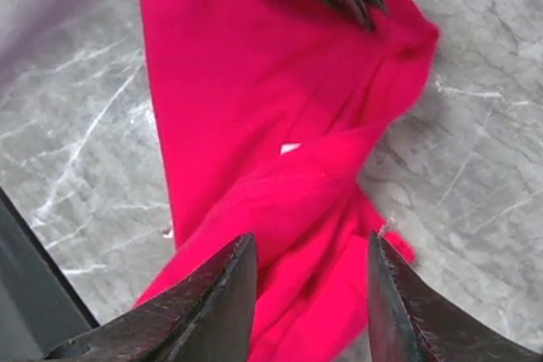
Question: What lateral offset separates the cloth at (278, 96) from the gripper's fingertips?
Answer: Left 0.024 meters.

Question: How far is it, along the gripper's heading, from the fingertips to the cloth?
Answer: 0.157 meters.

